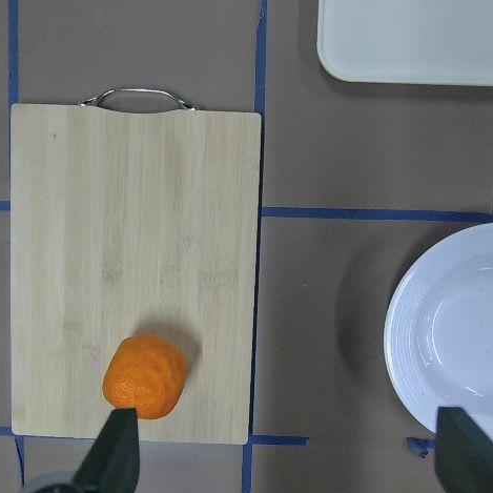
distance, fingertips to the white round plate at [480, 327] (centimeters): 40
Euclidean distance to the orange from fingertips (centimeters): 29
